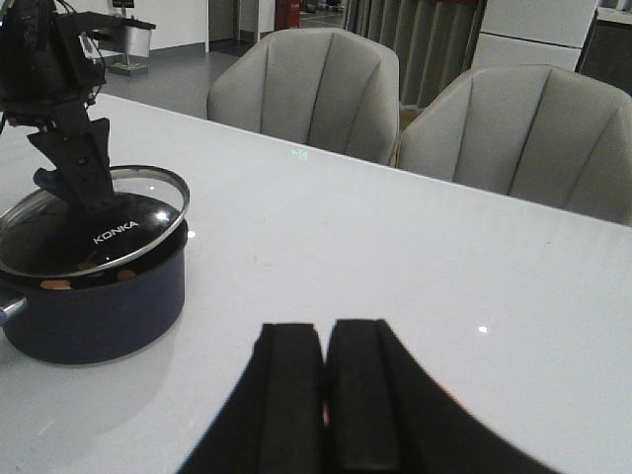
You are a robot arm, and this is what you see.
The camera sees the spot at pixel (x=441, y=260) at a depth of 61.3 cm.
Relative to the camera, the spot at pixel (x=611, y=128) sits at a depth of 91.3 cm.
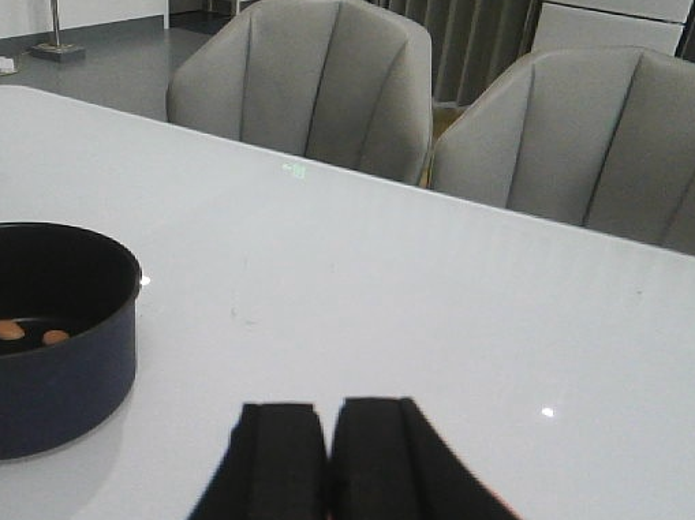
The camera sees the spot at pixel (x=19, y=475) at a depth of 39.4 cm.
Relative to the camera, the spot at pixel (x=611, y=97) sits at a depth of 103.2 cm.
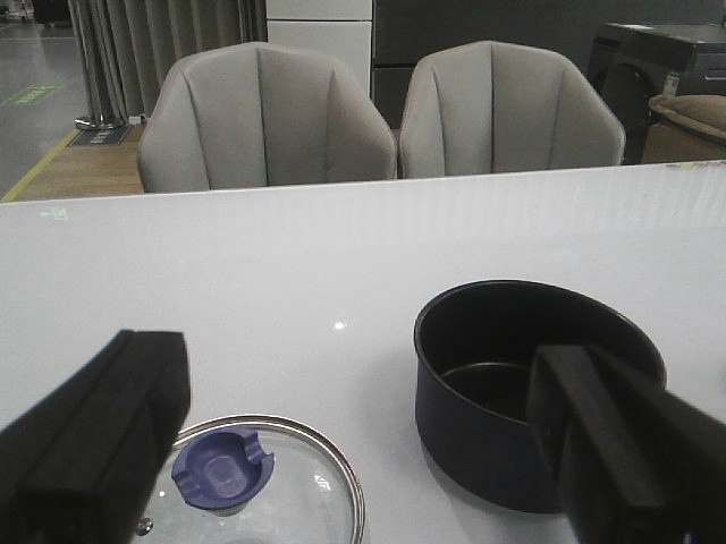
The camera sees the spot at pixel (x=390, y=150) at a depth of 107.5 cm.
Relative to the camera, the spot at pixel (x=455, y=339) sits at a depth of 48.2 cm.
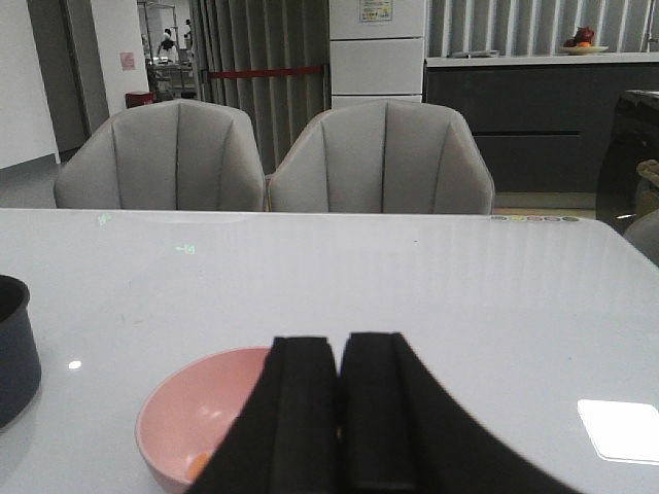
The camera sees the spot at pixel (x=599, y=371) at a depth of 44.7 cm.
Relative to the camera, the spot at pixel (x=384, y=243) sits at a depth of 74.4 cm.
